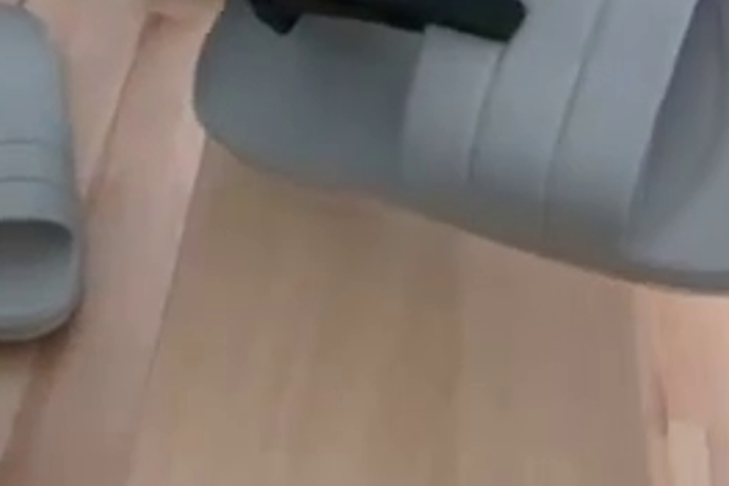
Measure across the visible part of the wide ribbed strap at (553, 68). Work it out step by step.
Actual span: about 6.6 cm
Edge pixels: (437, 28), (659, 105)
Span in the image = sqrt((659 - 437)^2 + (105 - 28)^2) = 235 px
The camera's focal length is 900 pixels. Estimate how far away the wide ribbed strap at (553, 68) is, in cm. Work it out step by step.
Depth = focal length * actual span / span in the image = 900 * 6.6 / 235 = 25.3 cm
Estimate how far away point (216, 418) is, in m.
0.33
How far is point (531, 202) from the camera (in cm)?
26.1
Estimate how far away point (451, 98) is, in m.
0.26
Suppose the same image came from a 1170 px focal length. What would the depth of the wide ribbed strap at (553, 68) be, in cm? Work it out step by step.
Depth = focal length * actual span / span in the image = 1170 * 6.6 / 235 = 32.9 cm
